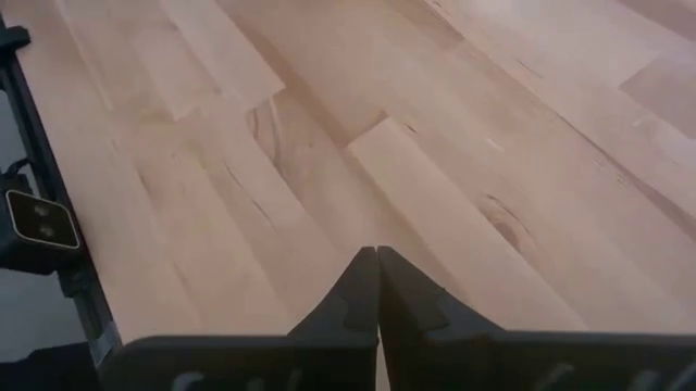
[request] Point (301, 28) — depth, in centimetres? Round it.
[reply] 32 cm.
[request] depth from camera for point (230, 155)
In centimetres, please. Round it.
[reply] About 28 cm.
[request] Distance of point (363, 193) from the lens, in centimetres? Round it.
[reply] Estimated at 25 cm.
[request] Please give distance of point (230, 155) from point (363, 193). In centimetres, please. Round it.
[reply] Straight line: 11 cm.
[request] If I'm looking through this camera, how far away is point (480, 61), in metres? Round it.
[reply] Point (480, 61) sits about 0.28 m away.
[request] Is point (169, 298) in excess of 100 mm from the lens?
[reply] yes
